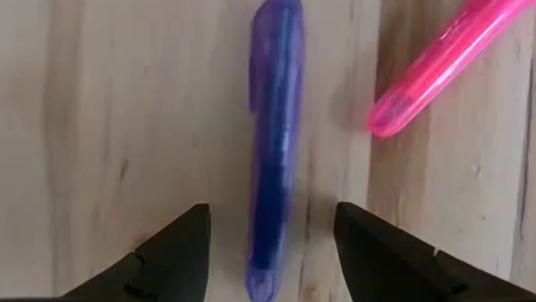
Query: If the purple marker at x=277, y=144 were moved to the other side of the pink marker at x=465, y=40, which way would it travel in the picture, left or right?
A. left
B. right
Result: B. right
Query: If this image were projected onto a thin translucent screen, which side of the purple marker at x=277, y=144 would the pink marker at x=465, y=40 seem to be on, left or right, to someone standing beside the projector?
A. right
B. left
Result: A. right
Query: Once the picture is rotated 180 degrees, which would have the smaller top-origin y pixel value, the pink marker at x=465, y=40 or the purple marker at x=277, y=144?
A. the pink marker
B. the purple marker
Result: B. the purple marker
